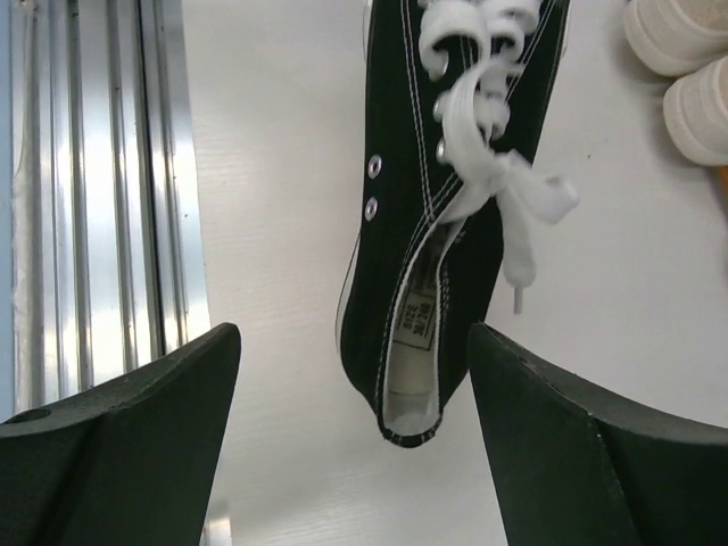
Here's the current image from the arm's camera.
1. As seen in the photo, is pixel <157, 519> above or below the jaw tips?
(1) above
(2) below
2
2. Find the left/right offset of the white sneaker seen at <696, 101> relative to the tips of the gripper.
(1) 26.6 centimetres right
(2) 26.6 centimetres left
1
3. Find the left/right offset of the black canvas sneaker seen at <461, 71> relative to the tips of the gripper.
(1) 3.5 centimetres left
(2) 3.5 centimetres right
2
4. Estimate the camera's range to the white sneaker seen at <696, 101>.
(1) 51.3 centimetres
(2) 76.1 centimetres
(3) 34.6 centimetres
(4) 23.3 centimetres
3
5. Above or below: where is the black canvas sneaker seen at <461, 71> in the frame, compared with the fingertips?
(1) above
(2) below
1
